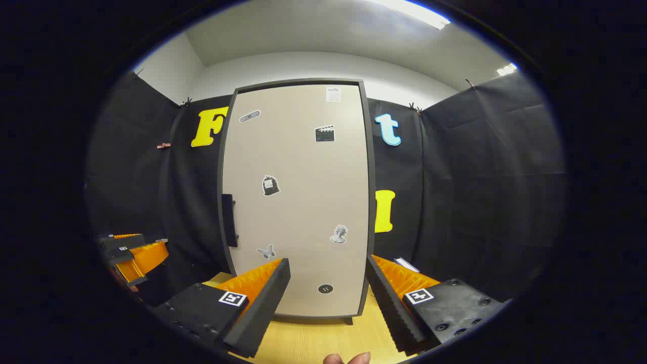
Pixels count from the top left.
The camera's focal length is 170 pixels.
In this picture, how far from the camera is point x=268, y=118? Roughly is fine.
It's 329 mm away.
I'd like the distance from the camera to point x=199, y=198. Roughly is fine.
I'd say 737 mm.
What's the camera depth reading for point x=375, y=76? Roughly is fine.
Roughly 1245 mm.
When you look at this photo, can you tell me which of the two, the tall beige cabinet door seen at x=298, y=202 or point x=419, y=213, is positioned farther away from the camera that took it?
Point x=419, y=213 is further away.
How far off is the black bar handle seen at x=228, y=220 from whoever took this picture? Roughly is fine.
Depth: 306 mm.
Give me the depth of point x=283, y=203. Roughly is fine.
It's roughly 326 mm from the lens.
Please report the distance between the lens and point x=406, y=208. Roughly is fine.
I'd estimate 1037 mm.
